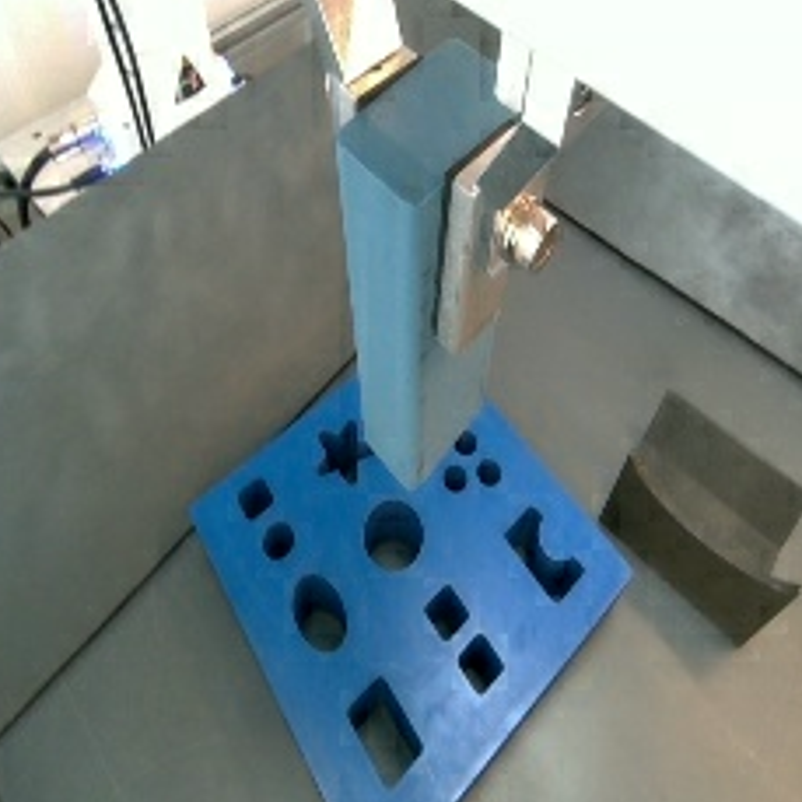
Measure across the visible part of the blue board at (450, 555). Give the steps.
Physical size ≈ 22.4 cm
Opposite edges: (277, 694), (547, 478)
Apparent size = √((547 − 277)² + (694 − 478)²) = 346 px
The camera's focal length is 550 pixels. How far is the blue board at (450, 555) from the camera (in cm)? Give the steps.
Distance from the camera = focal length × physical size ÷ apparent size = 550 × 22.4 ÷ 346 = 35.6 cm
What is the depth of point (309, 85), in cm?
50.2
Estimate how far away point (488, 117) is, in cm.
12.9
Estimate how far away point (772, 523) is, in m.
0.43
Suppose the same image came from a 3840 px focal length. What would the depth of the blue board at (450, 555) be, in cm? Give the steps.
Distance from the camera = focal length × physical size ÷ apparent size = 3840 × 22.4 ÷ 346 = 248.6 cm
